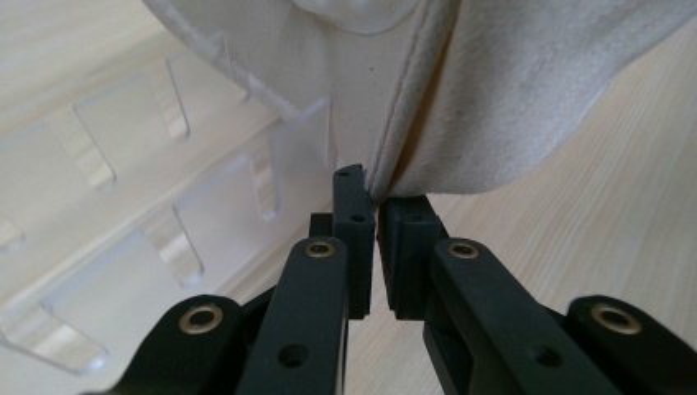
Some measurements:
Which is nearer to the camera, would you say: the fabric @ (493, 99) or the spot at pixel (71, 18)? I'd say the fabric @ (493, 99).
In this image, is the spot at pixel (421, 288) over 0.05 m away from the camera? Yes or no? Yes
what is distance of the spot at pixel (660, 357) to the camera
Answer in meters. Maybe 0.051 m.
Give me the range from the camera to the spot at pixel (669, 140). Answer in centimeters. Approximately 23.3 cm.
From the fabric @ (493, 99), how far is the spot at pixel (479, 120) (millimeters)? roughly 6 mm
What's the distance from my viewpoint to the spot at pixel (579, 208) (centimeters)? Somewhere near 20.0 cm.
